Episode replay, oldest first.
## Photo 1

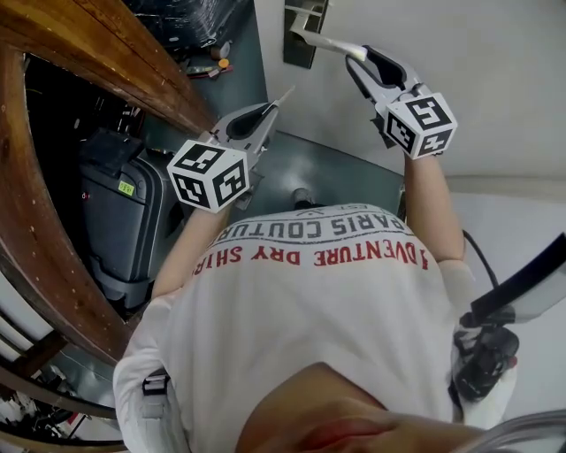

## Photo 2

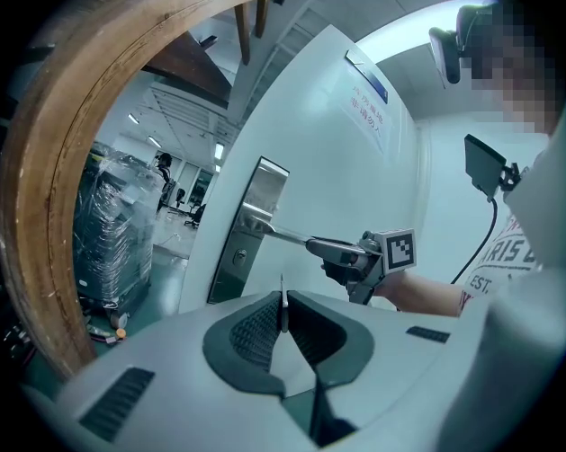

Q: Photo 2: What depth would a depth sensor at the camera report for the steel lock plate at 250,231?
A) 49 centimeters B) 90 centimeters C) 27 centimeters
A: C
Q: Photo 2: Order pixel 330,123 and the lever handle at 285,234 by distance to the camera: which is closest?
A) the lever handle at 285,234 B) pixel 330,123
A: A
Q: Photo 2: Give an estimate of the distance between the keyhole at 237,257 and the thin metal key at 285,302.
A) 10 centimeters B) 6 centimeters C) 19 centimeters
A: C
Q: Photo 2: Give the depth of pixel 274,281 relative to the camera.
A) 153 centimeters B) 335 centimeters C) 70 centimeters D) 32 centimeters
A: D
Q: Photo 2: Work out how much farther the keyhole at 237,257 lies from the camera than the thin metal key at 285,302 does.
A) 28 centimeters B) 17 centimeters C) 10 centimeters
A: B
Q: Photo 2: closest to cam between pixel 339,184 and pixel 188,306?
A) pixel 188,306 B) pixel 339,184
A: A
